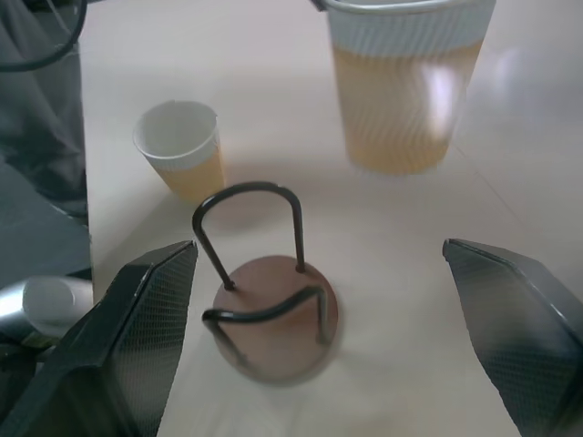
Quick one: the surface at 219,171 or the surface at 90,297, which is farther out from the camera?
1. the surface at 90,297
2. the surface at 219,171
1
Say the depth of the surface at 116,230.
1. 0.354 m
2. 0.220 m
3. 0.570 m
4. 0.917 m
1
hey which is further back, the surface at 196,159 or the surface at 129,184
1. the surface at 196,159
2. the surface at 129,184
2
What's the depth to the surface at 179,329?
1. 0.088 m
2. 0.187 m
1
Compute the depth of the surface at 74,280 in camera coordinates.
1. 0.772 m
2. 0.487 m
2
Using depth, how far is the surface at 179,329 from the surface at 196,159?
1. 0.237 m
2. 0.402 m
1
